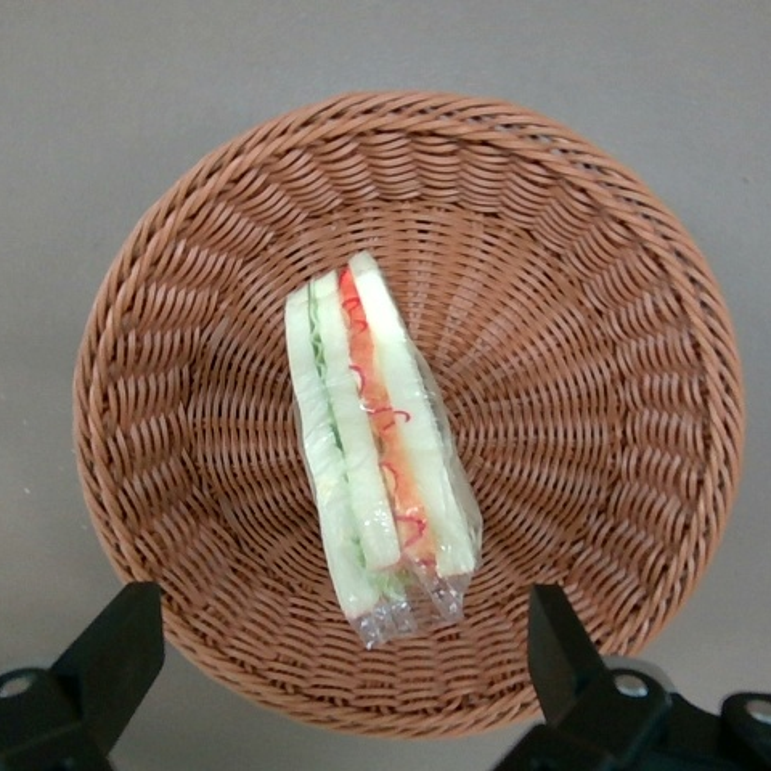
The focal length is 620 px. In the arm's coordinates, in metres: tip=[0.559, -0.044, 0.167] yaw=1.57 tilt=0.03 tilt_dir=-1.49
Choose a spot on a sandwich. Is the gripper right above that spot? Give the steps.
Sandwich: pixel (378, 452)
Going straight down, the gripper lands at: (363, 525)
Offset right in the picture ≈ 0.004 m
Offset up in the picture ≈ 0.021 m
Picture right, in the arm's axes = (cos(yaw), sin(yaw)) = (cos(1.57), sin(1.57)) = (0.001, 1.000)
Picture up, in the arm's axes = (-sin(yaw), cos(yaw)) = (-1.000, 0.001)
Move = offset right × picture right + offset up × picture up = 0.004 × (0.001, 1.000) + 0.021 × (-1.000, 0.001) = (-0.021, 0.004) m
New position = tip + move = (0.559, -0.044) + (-0.021, 0.004) = (0.538, -0.040) m
Distance to move = √((-0.021)² + 0.004²) = 0.021 m
Lined up (within 0.02 m)? 0.021 ≥ 0.02, so no
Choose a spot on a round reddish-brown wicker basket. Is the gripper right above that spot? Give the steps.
Round reddish-brown wicker basket: pixel (601, 322)
Going straight down, the gripper lands at: (363, 525)
Offset right in the picture ≈ 0.109 m
Offset up in the picture ≈ 0.061 m
Picture right, in the arm's axes = (cos(yaw), sin(yaw)) = (cos(1.57), sin(1.57)) = (0.001, 1.000)
Picture up, in the arm's axes = (-sin(yaw), cos(yaw)) = (-1.000, 0.001)
Move = offset right × picture right + offset up × picture up = 0.109 × (0.001, 1.000) + 0.061 × (-1.000, 0.001) = (-0.061, 0.109) m
New position = tip + move = (0.559, -0.044) + (-0.061, 0.109) = (0.498, 0.065) m
Distance to move = √((-0.061)² + 0.109²) = 0.125 m
Lined up (within 0.02 m)? 0.125 ≥ 0.02, so no
